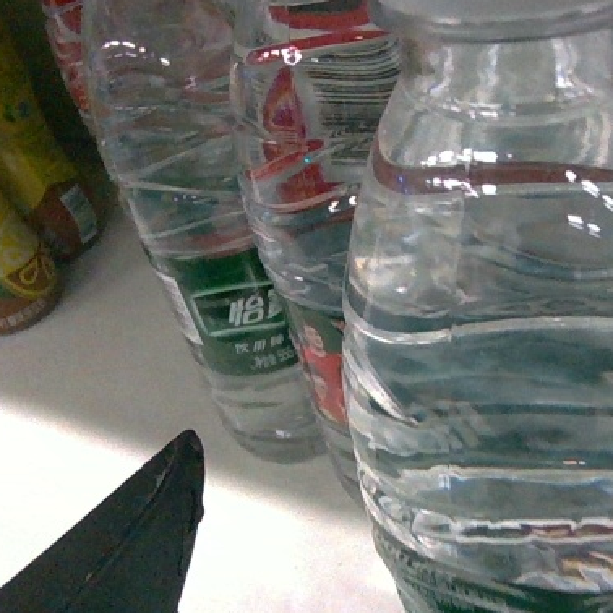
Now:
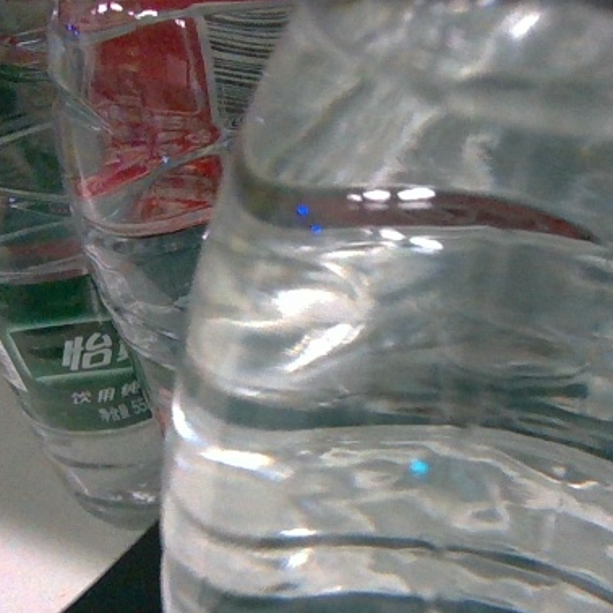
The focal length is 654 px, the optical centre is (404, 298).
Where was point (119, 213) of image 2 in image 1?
[277, 197]
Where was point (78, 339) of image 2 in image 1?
[240, 301]
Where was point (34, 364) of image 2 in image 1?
[209, 322]
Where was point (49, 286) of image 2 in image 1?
[220, 260]
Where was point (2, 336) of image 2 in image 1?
[187, 301]
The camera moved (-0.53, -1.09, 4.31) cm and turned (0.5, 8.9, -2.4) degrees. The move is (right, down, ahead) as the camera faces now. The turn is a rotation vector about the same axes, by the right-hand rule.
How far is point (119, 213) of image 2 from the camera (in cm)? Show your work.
Same point in image 1: (277, 197)
Lens distortion: small
Without the rotation = (277, 197) rotated by (-0.5, -8.9, 2.4) degrees = (172, 191)
Parallax in x = 172 − 119 = 53 px
Pixels from centre = 172 − 404 = -232 px
Depth = (focal length × move right − pixels from centre × move ahead) ÷ parallax = (654 × (-0.53) − (-232) × 4.31) ÷ 53 = (-346.62 − (-999.92)) ÷ 53 = 653.3 ÷ 53 = 12.3 cm
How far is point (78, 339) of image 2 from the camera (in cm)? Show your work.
Same point in image 1: (240, 301)
Lens distortion: small
Without the rotation = (240, 301) rotated by (-0.5, -8.9, 2.4) degrees = (127, 298)
Parallax in x = 127 − 78 = 49 px
Pixels from centre = 127 − 404 = -277 px
Depth = (focal length × move right − pixels from centre × move ahead) ÷ parallax = (654 × (-0.53) − (-277) × 4.31) ÷ 49 = (-346.62 − (-1193.87)) ÷ 49 = 847.25 ÷ 49 = 17.3 cm
